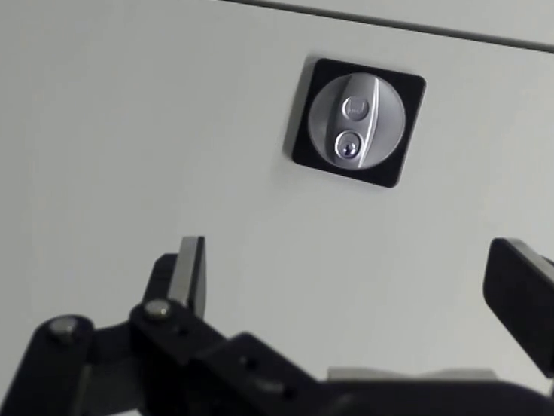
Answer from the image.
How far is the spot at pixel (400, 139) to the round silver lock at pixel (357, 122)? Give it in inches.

Around 1.4 inches.

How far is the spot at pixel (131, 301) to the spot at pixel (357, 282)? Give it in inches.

Around 8.2 inches.

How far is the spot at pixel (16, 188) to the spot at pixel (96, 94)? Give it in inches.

Around 5.2 inches.

